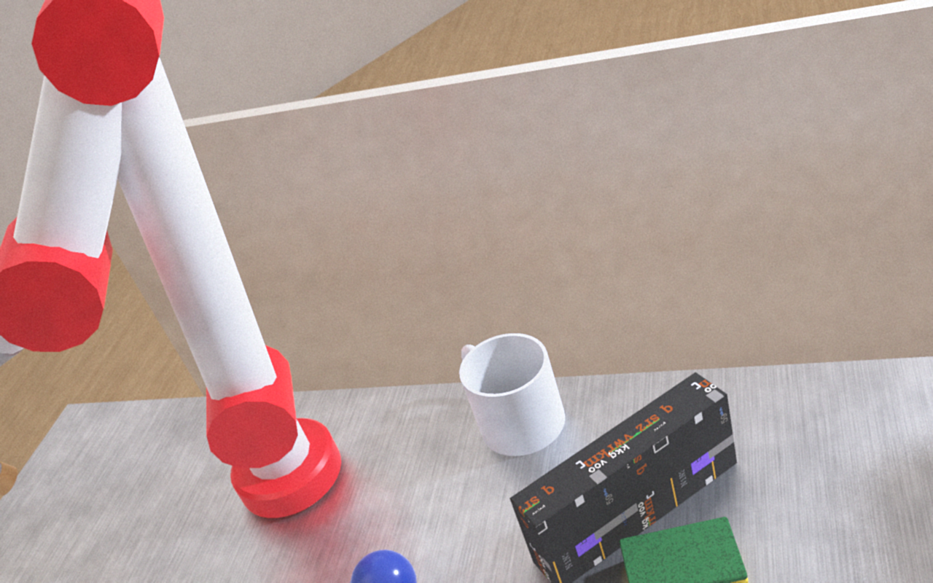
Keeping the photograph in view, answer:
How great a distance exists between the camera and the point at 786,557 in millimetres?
754

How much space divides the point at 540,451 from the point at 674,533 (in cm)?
18.2

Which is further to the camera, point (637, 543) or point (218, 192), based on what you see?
point (218, 192)

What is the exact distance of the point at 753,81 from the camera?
97.5 cm

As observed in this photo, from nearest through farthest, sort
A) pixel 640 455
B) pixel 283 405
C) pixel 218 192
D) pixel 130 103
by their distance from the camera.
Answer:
pixel 130 103
pixel 640 455
pixel 283 405
pixel 218 192

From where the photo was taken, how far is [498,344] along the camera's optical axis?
3.076ft

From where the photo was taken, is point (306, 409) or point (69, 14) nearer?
point (69, 14)

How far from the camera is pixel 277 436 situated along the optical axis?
88.4 centimetres

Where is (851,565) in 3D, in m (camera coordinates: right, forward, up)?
(0.300, 0.734, -0.213)

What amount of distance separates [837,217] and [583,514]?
1.682ft

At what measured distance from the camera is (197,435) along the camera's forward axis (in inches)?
42.18

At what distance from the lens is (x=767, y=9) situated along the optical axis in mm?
3595

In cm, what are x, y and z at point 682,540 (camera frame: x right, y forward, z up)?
(17.4, 75.8, -20.0)

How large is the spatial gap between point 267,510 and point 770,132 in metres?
0.653

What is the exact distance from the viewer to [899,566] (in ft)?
2.371

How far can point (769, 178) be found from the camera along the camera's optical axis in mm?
1043

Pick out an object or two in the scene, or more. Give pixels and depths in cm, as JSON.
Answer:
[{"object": "mug", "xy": [518, 409], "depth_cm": 87.9}]

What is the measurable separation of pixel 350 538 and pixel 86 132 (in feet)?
1.438
